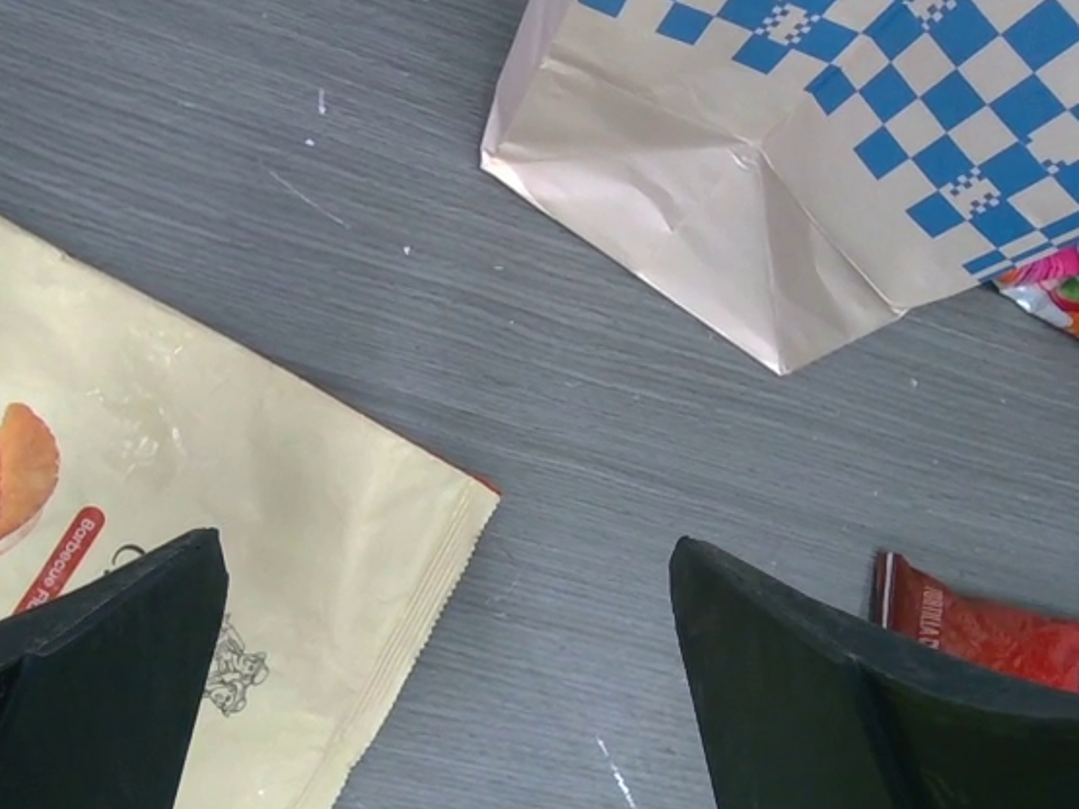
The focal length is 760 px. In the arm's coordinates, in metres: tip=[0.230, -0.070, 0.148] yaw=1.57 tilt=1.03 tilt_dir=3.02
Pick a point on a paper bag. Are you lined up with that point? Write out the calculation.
Paper bag: at (809, 164)
Spot straight below the gripper: (380, 559)
Error right in the image ≈ 0.118 m
Error up in the image ≈ 0.118 m
Image right, in the arm's axes = (cos(yaw), sin(yaw)) = (cos(1.57), sin(1.57)) = (0.001, 1.000)
Image up, in the arm's axes = (-sin(yaw), cos(yaw)) = (-1.000, 0.001)
Move = error right * image right + error up * image up = 0.118 * (0.001, 1.000) + 0.118 * (-1.000, 0.001) = (-0.118, 0.118) m
Target = tip + move = (0.230, -0.070) + (-0.118, 0.118) = (0.112, 0.048) m
Distance to move = sqrt((-0.118)^2 + 0.118^2) = 0.167 m
Lined up (within 0.02 m)? 0.167 >= 0.02, so no
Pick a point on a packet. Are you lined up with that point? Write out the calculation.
Packet: at (39, 422)
Spot straight below the gripper: (380, 559)
Error right in the image ≈ -0.112 m
Error up in the image ≈ 0.041 m
Image right, in the arm's axes = (cos(yaw), sin(yaw)) = (cos(1.57), sin(1.57)) = (0.001, 1.000)
Image up, in the arm's axes = (-sin(yaw), cos(yaw)) = (-1.000, 0.001)
Move = error right * image right + error up * image up = -0.112 * (0.001, 1.000) + 0.041 * (-1.000, 0.001) = (-0.041, -0.112) m
Target = tip + move = (0.230, -0.070) + (-0.041, -0.112) = (0.189, -0.182) m
Distance to move = sqrt((-0.041)^2 + (-0.112)^2) = 0.119 m
Lined up (within 0.02 m)? 0.119 >= 0.02, so no
